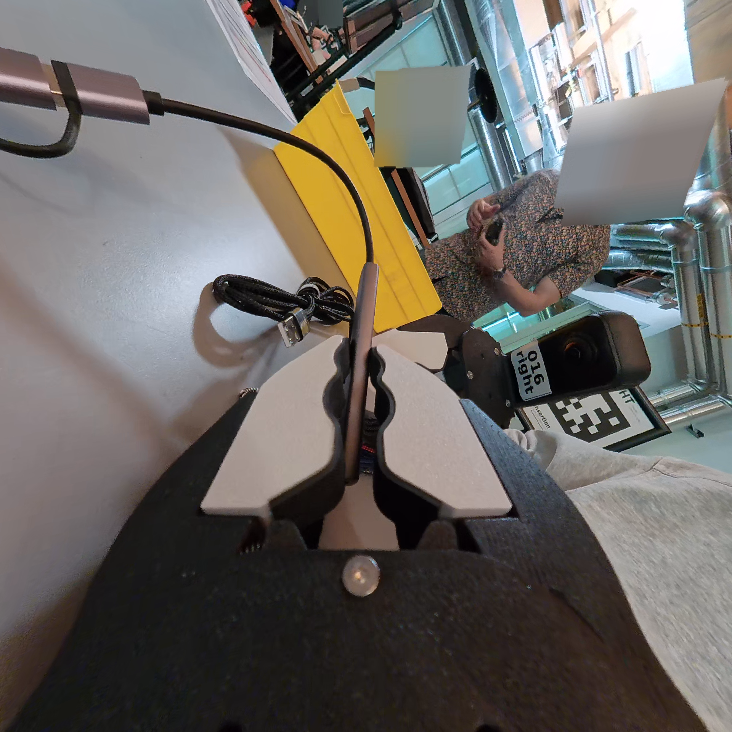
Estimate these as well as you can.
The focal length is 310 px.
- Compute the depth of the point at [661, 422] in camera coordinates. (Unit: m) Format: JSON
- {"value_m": 0.815}
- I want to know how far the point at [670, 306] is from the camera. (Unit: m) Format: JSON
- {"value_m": 2.894}
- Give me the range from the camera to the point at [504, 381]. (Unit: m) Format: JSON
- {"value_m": 0.235}
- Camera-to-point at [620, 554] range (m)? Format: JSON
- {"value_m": 0.254}
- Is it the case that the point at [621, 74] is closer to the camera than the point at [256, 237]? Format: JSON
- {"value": false}
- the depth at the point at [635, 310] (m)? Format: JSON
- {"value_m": 3.116}
